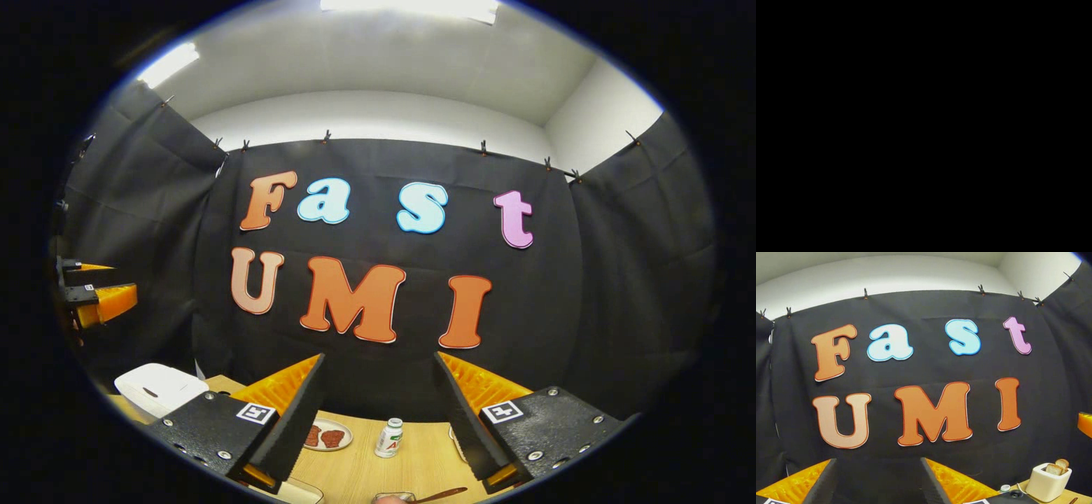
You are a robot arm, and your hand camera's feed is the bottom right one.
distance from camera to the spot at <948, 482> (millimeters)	105
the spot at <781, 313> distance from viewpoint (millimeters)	1035
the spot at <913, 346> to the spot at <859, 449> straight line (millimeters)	630
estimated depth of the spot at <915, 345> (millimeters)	842
